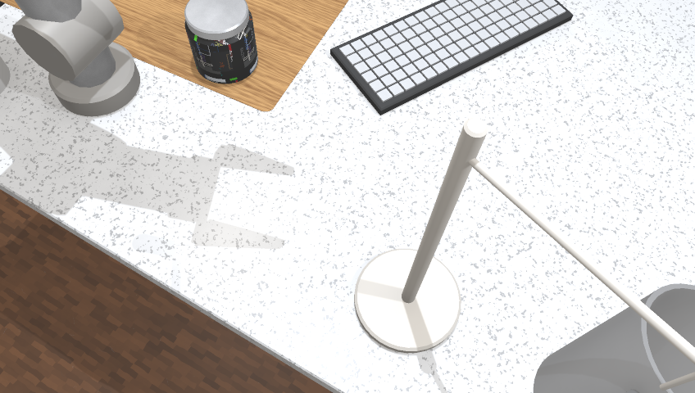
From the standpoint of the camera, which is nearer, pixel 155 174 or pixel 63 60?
pixel 63 60

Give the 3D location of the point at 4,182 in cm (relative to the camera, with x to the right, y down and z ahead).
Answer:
(-42.5, -1.8, 69.7)

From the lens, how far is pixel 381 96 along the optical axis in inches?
30.07

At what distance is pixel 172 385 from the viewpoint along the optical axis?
122.6cm

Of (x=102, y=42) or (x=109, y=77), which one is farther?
(x=109, y=77)

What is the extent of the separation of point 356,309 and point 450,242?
0.145m

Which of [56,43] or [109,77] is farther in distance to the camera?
[109,77]

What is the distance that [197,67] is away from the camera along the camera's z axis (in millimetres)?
780

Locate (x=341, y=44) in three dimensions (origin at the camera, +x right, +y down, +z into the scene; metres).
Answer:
(-0.009, -0.219, 0.811)

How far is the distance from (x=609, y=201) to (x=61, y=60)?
68.9cm

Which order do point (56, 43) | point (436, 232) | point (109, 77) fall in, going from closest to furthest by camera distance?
point (436, 232)
point (56, 43)
point (109, 77)

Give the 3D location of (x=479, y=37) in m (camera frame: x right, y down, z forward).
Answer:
(0.194, -0.234, 0.826)

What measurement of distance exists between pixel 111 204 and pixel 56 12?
226mm

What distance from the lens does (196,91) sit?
2.550 feet

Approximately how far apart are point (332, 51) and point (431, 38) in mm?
146

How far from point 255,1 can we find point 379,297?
0.509 m

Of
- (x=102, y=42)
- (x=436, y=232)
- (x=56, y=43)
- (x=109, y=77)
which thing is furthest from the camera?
(x=109, y=77)

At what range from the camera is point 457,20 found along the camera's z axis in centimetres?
83.9

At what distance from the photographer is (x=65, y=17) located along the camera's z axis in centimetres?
64.1

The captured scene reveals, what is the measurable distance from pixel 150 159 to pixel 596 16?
0.700m

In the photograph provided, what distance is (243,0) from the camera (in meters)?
0.727

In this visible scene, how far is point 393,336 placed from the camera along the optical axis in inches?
23.90

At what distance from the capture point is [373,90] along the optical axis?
0.771 metres
